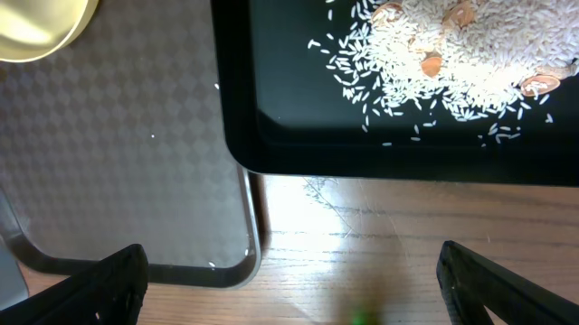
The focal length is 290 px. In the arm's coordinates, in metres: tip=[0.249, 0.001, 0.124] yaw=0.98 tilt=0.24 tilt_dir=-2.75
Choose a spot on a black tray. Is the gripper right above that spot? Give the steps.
Black tray: at (294, 134)
Spot straight below the gripper: (321, 163)
Offset right in the image ≈ -0.022 m
Offset up in the image ≈ 0.015 m
Image right, in the arm's axes = (cos(yaw), sin(yaw)) = (cos(0.98), sin(0.98)) = (0.557, 0.830)
Image up, in the arm's axes = (-sin(yaw), cos(yaw)) = (-0.830, 0.557)
Move = offset right · image right + offset up · image up = -0.022 · (0.557, 0.830) + 0.015 · (-0.830, 0.557) = (-0.025, -0.010) m
Goal = tip + move = (0.249, 0.001) + (-0.025, -0.010) = (0.224, -0.009) m
Length of the move = √((-0.025)² + (-0.010)²) = 0.027 m
Lined up (within 0.02 m)? 0.027 ≥ 0.02, so no
